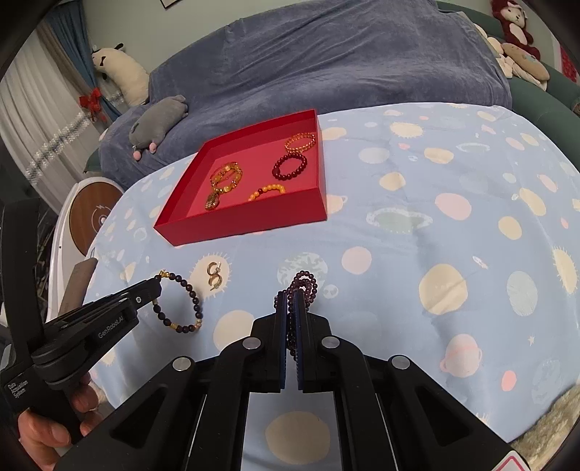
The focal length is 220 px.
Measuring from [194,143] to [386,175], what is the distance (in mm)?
943

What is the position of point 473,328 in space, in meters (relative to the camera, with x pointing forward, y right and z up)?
(0.127, 0.147, -0.068)

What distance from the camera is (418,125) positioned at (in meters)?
0.325

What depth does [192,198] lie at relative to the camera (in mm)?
376

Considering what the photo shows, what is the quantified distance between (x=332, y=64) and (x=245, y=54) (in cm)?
50.9

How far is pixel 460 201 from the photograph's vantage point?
20.9 cm

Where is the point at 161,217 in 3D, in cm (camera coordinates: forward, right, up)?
(30.1, -19.8, 4.1)

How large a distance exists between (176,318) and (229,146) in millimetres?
355

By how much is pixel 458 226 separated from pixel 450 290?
8.1cm

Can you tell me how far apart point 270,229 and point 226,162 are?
9.45 inches

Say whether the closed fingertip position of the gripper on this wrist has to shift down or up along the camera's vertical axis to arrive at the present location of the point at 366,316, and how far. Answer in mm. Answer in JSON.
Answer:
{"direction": "down", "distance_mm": 25}

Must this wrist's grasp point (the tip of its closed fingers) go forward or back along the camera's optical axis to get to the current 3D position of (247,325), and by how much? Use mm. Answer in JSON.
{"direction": "forward", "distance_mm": 79}

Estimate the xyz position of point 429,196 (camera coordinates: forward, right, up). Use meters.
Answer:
(0.229, 0.165, 0.057)

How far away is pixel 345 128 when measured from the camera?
1.246 ft

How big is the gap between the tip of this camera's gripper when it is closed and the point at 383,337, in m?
0.091

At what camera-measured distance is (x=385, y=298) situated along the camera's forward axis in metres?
0.181

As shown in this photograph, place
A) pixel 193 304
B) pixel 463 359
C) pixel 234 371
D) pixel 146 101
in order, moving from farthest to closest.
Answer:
pixel 146 101, pixel 193 304, pixel 463 359, pixel 234 371

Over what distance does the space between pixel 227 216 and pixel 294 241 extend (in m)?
0.085

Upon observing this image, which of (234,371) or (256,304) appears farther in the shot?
(256,304)

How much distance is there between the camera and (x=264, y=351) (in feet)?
0.253

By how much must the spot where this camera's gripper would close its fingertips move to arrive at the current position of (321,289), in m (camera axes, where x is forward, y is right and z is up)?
(0.078, 0.027, -0.006)

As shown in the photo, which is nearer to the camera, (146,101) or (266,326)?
(266,326)

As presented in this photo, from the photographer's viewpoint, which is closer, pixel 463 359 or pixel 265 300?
pixel 463 359

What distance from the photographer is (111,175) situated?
0.979 meters

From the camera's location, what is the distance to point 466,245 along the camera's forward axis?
17.8cm

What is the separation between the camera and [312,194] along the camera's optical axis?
0.733 feet

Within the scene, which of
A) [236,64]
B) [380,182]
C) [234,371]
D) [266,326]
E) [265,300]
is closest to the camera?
[234,371]
